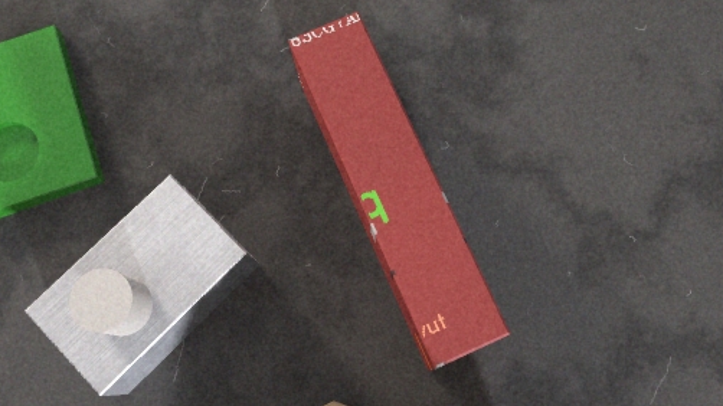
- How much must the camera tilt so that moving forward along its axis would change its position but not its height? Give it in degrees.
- about 79 deg
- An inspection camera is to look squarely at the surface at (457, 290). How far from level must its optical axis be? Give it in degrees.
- about 90 deg
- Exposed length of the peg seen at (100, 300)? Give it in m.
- about 0.024 meters
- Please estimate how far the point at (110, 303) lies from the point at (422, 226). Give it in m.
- about 0.095 meters
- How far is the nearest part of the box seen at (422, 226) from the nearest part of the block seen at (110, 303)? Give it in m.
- about 0.039 meters
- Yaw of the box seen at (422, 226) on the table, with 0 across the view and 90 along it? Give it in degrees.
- about 66 deg
